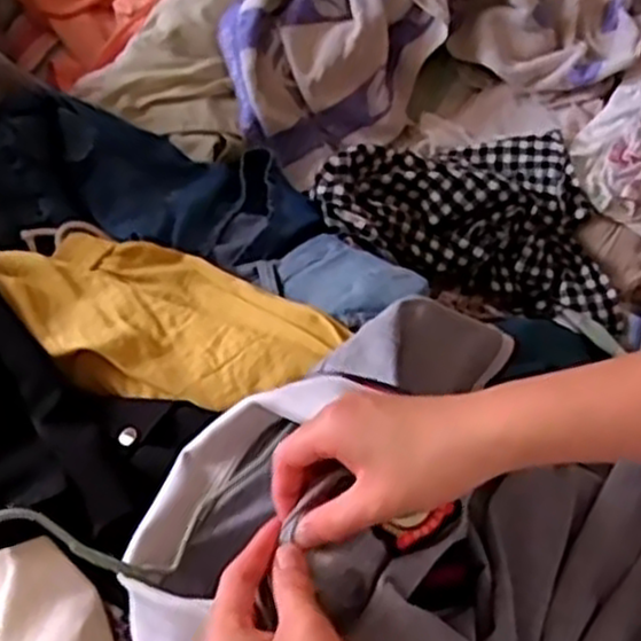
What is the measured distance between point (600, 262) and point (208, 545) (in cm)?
51.5

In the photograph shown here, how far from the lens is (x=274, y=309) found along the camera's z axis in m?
0.651

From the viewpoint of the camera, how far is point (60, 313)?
647 mm

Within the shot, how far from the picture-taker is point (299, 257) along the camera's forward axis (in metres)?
0.713

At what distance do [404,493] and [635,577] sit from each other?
0.767 feet

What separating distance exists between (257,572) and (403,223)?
464 millimetres

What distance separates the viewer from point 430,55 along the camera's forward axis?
94.4 cm

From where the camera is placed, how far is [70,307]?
65.2 cm

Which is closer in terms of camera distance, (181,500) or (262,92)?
(181,500)

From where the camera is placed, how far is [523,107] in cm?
96.2

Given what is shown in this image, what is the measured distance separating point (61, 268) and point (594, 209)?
527mm

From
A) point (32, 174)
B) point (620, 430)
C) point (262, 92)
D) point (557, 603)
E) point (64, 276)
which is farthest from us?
point (262, 92)

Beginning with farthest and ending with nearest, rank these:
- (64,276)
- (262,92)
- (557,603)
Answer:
(262,92) > (64,276) > (557,603)

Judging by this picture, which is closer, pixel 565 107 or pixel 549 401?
pixel 549 401

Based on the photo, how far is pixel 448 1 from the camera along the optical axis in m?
0.925

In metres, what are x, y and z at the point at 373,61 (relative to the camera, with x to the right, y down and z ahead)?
(0.058, -0.282, 0.899)

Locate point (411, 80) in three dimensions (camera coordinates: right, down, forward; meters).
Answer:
(0.103, -0.270, 0.930)

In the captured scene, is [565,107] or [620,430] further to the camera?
[565,107]

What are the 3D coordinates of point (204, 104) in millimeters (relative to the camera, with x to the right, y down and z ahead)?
(-118, -223, 868)

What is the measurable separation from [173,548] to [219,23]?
58.5 centimetres

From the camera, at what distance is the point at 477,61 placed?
3.124 ft

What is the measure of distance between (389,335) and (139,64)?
498 millimetres

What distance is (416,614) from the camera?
44.9 cm
